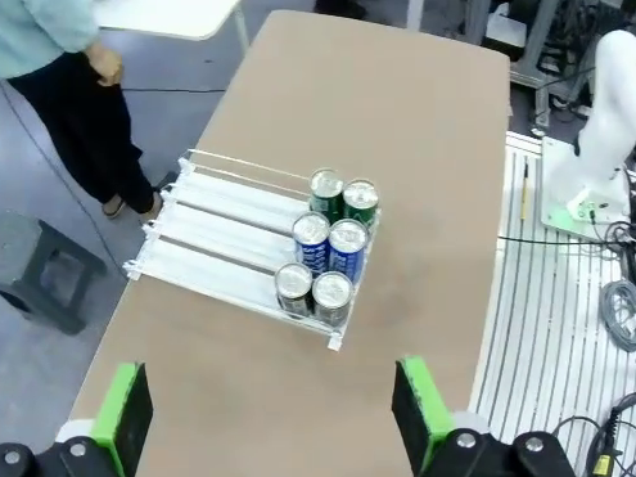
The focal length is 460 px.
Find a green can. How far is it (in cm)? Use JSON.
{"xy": [361, 198], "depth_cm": 64.6}
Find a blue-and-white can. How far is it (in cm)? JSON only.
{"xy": [350, 234], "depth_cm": 62.1}
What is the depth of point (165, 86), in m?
2.27
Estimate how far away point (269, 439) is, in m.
0.64
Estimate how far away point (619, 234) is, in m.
0.83
